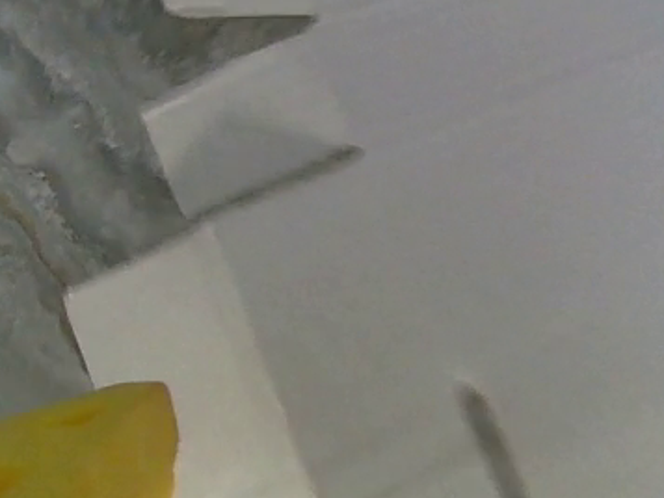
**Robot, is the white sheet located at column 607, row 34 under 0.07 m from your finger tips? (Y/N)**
N.

